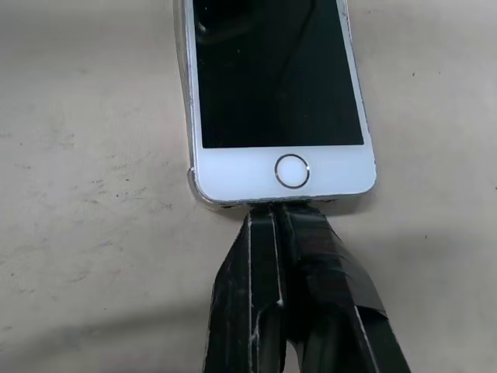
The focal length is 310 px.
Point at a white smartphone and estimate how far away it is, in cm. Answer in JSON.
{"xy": [306, 144], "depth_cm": 9.7}
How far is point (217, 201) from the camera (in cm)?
8.9
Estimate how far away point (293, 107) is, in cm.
9.8
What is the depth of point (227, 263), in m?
0.070
